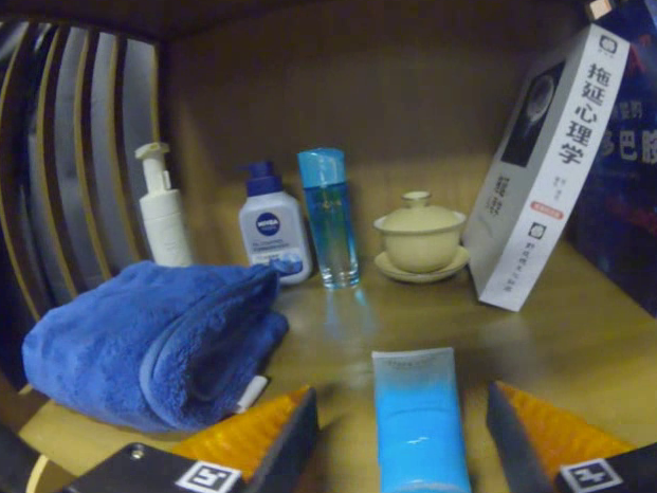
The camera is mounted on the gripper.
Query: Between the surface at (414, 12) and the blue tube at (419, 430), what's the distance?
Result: about 0.429 meters
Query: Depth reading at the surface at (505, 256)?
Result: about 0.208 meters
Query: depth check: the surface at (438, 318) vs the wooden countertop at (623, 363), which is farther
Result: the surface at (438, 318)
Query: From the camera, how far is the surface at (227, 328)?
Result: about 0.181 meters
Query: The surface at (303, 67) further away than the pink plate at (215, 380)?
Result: not in the image
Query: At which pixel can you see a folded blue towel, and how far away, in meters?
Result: (158, 347), 0.142 meters
